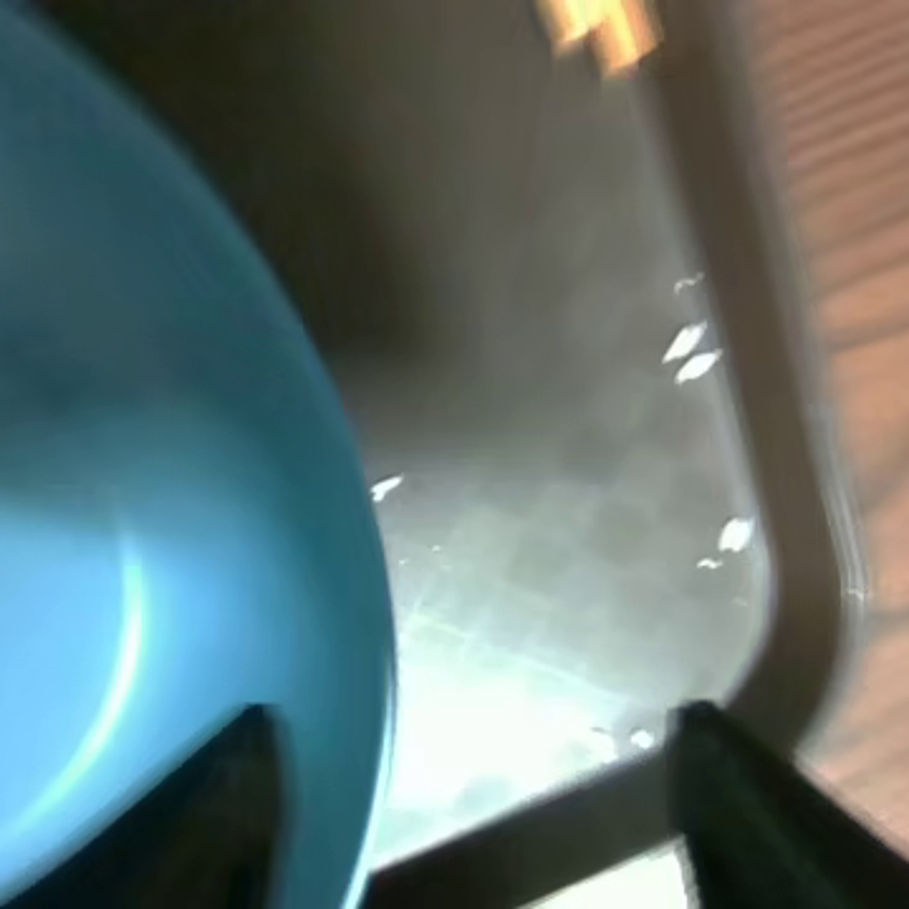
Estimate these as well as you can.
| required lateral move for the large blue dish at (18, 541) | Left. |
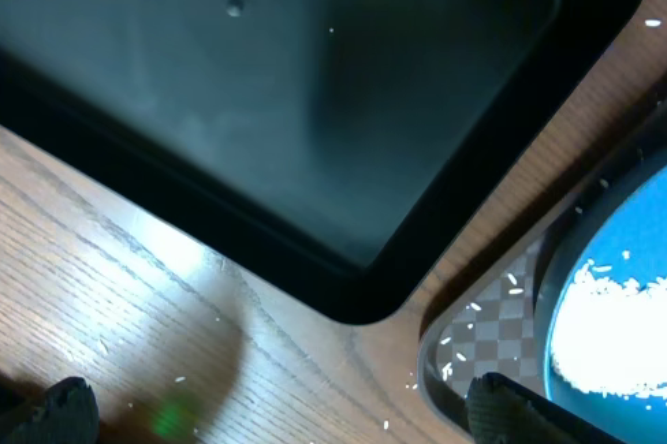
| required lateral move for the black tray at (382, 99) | Right. |
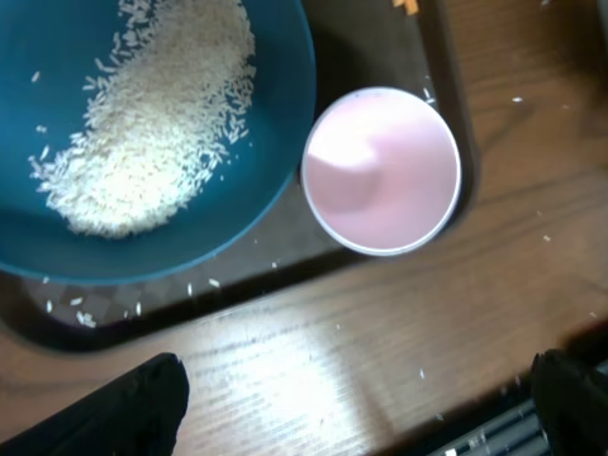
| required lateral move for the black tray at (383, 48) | Right. |
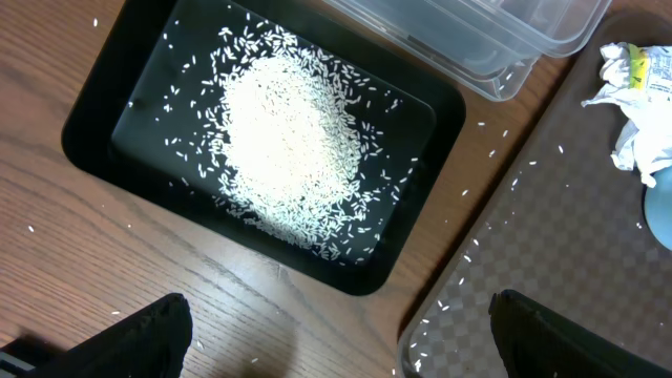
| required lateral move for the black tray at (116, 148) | Left. |
